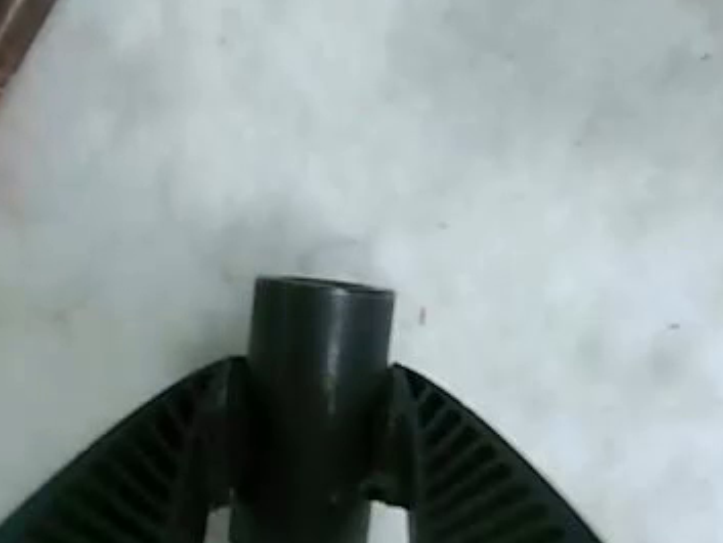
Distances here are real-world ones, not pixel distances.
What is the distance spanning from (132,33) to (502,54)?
0.175 ft

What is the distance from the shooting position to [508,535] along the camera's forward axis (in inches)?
3.76

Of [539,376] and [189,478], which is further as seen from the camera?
[539,376]

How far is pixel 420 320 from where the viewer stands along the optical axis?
0.422 ft

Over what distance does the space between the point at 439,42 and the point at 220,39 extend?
3.1 centimetres

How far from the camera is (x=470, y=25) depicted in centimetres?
13.2

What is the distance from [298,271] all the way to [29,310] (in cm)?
3.9

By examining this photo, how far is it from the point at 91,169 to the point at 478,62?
0.188 ft

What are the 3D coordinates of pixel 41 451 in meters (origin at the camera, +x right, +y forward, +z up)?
(-0.045, 0.129, -0.025)

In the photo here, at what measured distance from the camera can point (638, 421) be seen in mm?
126

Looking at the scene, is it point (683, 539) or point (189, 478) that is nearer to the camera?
point (189, 478)

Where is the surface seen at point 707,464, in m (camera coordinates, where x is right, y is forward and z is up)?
(0.046, 0.125, -0.026)

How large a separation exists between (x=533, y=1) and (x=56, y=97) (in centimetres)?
7.0

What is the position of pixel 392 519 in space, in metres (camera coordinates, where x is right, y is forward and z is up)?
(0.004, 0.128, -0.034)

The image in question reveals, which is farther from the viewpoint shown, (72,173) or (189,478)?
(72,173)

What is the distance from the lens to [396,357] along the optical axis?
0.128 m

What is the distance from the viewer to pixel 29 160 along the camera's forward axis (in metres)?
0.133

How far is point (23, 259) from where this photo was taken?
132 millimetres

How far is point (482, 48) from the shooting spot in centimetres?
13.1

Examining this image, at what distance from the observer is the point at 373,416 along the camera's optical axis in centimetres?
12.3
